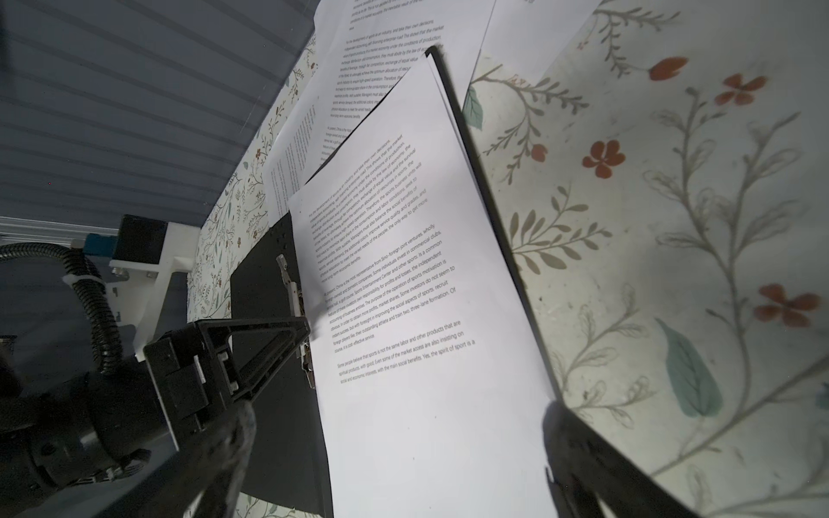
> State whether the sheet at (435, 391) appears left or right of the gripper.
right
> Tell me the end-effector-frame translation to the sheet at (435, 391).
right 2.6 cm, down 7.7 cm and forward 7.2 cm
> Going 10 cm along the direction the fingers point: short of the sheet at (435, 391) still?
nope
